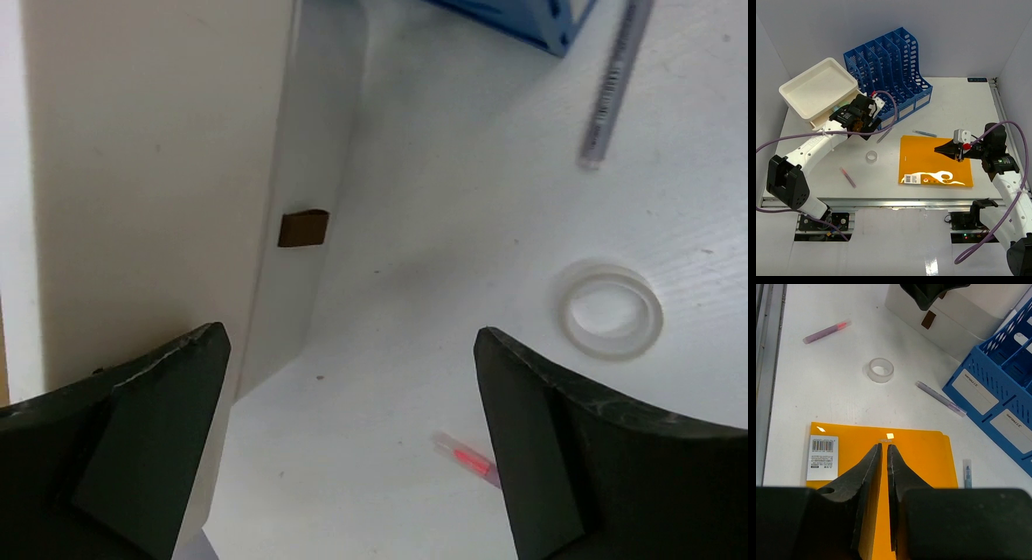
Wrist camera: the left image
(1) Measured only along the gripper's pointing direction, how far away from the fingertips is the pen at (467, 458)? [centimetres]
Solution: ~2.9 centimetres.
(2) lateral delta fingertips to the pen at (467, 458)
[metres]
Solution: Right: 0.078 metres.
